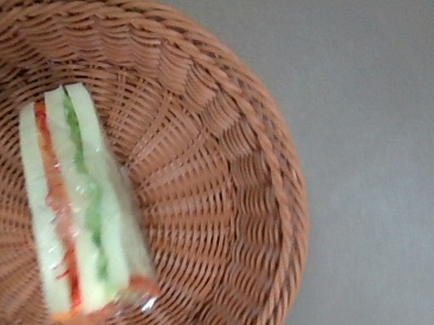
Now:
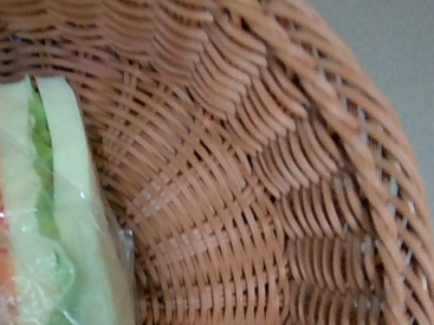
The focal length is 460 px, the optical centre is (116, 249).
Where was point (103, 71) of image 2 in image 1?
[105, 75]
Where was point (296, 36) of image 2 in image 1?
[205, 48]
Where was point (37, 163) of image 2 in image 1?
[71, 136]
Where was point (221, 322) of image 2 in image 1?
[195, 220]
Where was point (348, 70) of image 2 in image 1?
[234, 63]
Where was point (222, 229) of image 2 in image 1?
[188, 161]
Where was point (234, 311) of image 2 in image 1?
[202, 212]
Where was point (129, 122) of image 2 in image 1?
[124, 103]
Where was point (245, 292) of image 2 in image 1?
[207, 199]
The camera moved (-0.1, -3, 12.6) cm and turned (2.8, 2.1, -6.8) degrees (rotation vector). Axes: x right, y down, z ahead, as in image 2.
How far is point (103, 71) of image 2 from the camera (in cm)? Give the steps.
In image 1: (105, 75)
Lens distortion: small
With the camera's turn undone = (105, 75) rotated by (-2.8, -2.1, 6.8) degrees = (108, 99)
Shift in y = 99 - 71 = 28 px
Pixels from centre = 99 - 249 = -150 px
Depth = (focal length * move down - pixels from centre * move ahead) / shift = (460 * (-3) - (-150) * 12.6) / 28 = (-1380 - (-1890)) / 28 = 510 / 28 = 18.2 cm
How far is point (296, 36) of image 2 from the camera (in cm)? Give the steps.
In image 1: (205, 48)
Lens distortion: small
With the camera's turn undone = (205, 48) rotated by (-2.8, -2.1, 6.8) degrees = (207, 86)
Shift in x = 207 - 296 = -89 px
Pixels from centre = 207 - 116 = 91 px
Depth = (focal length * move right - pixels from centre * move ahead) / shift = (460 * (-0.1) - 91 * 12.6) / (-89) = (-46 - 1146.6) / (-89) = -1192.6 / (-89) = 13.4 cm
